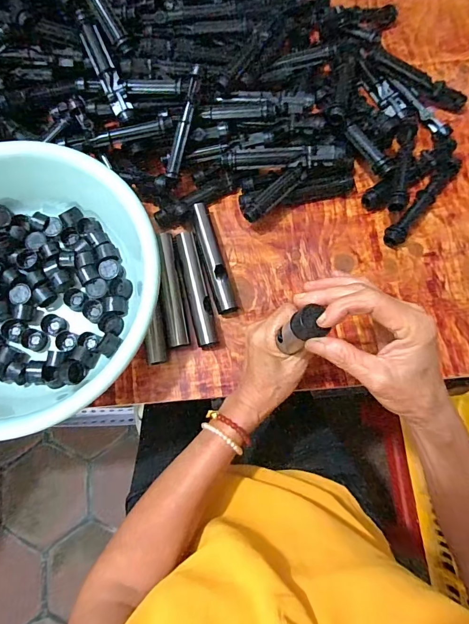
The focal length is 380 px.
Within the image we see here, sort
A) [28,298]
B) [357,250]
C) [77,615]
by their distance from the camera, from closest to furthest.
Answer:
1. [77,615]
2. [28,298]
3. [357,250]

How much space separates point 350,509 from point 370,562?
16.0 centimetres

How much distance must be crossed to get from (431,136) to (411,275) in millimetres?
198

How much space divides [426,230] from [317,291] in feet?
0.925

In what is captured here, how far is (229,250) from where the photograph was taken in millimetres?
477

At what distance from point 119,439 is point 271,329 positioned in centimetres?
82.3

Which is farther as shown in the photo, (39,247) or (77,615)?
(39,247)

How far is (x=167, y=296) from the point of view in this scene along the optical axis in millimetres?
439

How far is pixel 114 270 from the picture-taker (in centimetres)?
44.5

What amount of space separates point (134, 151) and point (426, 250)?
383 mm

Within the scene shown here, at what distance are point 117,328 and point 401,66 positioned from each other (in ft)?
1.689

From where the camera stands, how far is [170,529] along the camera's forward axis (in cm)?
34.8

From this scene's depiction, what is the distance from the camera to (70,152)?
1.295 feet

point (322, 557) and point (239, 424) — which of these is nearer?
point (322, 557)

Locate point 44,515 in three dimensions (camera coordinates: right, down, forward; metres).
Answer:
(-0.510, 0.535, 0.991)

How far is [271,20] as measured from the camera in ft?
1.620

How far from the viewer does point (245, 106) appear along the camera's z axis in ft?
1.501

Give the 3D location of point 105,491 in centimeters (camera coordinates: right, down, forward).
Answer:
(-35.0, 47.2, 100.7)

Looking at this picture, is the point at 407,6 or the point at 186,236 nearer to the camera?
the point at 186,236

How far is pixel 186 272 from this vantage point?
0.447m

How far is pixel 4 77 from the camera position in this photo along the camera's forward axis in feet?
1.409

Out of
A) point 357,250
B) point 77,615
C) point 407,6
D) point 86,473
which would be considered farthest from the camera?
point 86,473
